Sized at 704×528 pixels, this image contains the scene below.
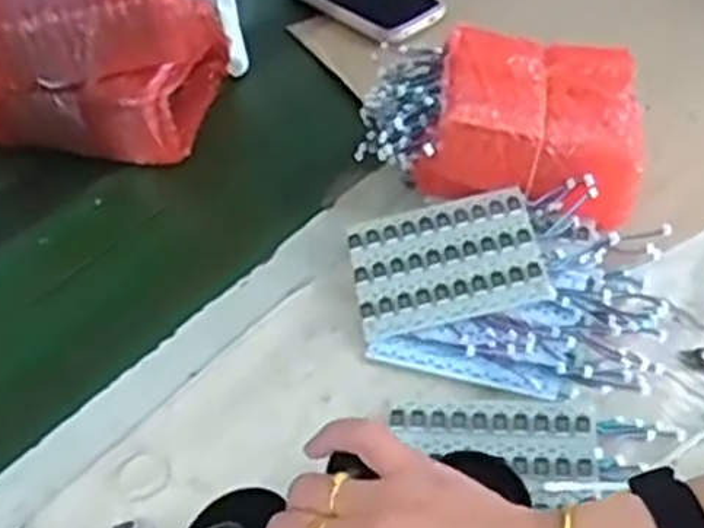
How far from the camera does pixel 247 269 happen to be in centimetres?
66.8

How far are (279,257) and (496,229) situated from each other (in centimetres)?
16.0

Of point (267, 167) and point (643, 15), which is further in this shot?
point (643, 15)

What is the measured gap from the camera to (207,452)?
1.836 feet

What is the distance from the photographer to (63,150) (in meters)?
0.778

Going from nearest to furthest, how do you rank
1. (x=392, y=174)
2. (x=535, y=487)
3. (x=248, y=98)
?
(x=535, y=487) < (x=392, y=174) < (x=248, y=98)

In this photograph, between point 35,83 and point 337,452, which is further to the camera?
point 35,83

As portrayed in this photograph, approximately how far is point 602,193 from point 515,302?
113 mm

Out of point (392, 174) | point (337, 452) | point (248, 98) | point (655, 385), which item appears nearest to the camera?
point (337, 452)

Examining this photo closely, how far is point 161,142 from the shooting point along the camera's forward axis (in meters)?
0.734

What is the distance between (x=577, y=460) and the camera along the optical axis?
0.525 meters

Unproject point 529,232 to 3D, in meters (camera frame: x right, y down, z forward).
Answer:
(0.123, -0.022, 0.619)

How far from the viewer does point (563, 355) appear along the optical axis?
0.576 metres

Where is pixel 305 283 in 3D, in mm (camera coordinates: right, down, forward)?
(-32, 14, 652)

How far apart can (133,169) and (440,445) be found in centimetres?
36.8

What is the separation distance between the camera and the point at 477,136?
24.53 inches

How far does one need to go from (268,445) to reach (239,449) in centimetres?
1.8

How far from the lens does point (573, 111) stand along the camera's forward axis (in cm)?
62.9

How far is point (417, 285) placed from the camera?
2.016ft

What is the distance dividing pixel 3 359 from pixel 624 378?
0.410 metres

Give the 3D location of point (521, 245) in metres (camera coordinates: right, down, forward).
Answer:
(0.116, -0.013, 0.615)

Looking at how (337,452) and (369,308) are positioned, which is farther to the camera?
(369,308)

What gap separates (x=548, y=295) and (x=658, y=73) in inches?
14.12
